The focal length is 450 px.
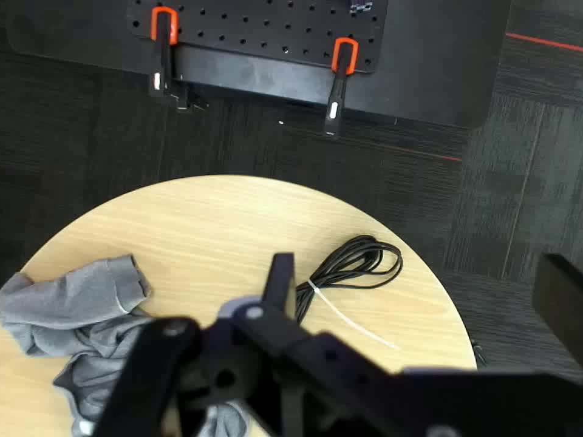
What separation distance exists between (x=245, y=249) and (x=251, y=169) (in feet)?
2.61

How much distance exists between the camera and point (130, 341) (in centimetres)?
74.3

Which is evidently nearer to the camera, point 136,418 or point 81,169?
point 136,418

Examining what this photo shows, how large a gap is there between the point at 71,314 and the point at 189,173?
0.85m

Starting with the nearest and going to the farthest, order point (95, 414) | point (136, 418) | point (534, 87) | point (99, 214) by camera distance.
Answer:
point (136, 418)
point (95, 414)
point (99, 214)
point (534, 87)

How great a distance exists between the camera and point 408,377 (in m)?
0.09

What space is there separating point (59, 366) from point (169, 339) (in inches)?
32.92

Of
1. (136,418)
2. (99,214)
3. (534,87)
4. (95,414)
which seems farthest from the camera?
(534,87)

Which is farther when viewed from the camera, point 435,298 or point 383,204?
point 383,204

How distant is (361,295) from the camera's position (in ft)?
2.57

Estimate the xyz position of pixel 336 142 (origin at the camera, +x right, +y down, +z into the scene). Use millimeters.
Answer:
(155, -262, 1524)

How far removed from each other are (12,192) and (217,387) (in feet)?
5.59

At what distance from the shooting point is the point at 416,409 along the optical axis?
73 millimetres

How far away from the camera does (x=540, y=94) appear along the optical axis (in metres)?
1.48

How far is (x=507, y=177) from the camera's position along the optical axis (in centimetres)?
152.7

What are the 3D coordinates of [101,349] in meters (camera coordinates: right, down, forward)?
(-0.300, 0.210, 0.739)

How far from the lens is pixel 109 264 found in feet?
2.55

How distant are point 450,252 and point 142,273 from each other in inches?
44.88

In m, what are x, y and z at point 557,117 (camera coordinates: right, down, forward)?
(0.933, -0.355, 1.491)

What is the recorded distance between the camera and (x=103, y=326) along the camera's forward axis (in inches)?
29.71

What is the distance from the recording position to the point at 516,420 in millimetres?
79

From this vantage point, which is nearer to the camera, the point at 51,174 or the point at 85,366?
the point at 85,366
